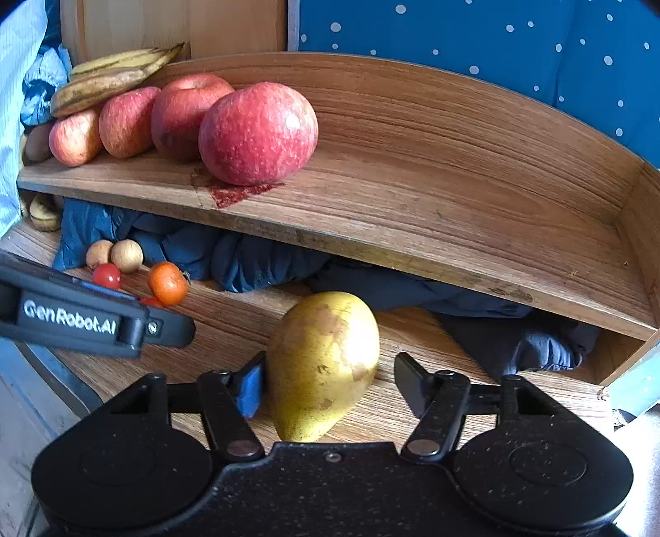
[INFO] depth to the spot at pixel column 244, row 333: 18 cm
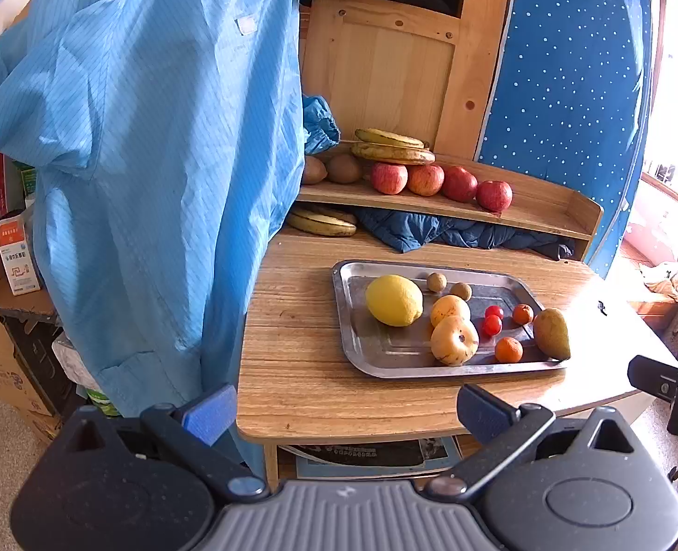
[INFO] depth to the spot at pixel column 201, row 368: 39 cm
